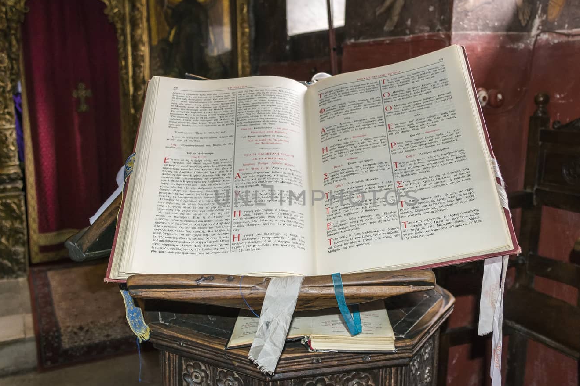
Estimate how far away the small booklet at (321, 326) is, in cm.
83.8
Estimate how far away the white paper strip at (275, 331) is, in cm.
72.3
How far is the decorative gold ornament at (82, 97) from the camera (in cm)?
358.8
